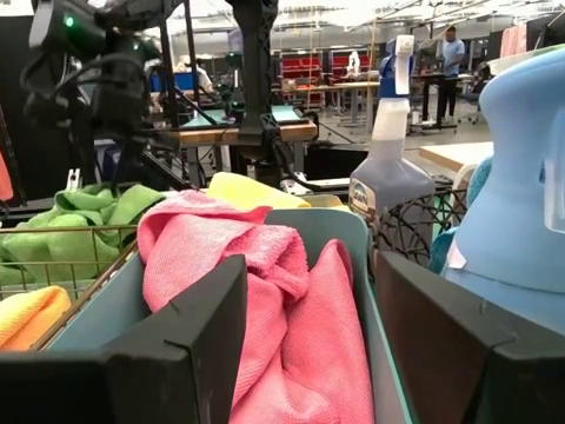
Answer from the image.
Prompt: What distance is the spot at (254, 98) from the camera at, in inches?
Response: About 27.7 in.

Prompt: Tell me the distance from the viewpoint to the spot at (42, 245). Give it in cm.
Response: Maybe 36.3 cm.

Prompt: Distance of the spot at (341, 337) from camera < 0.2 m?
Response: no

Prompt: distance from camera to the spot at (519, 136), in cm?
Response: That's 11.6 cm.

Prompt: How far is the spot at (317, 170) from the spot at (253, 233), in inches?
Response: About 106.9 in, straight-line.

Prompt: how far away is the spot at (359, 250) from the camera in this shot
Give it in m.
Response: It's about 0.337 m away.

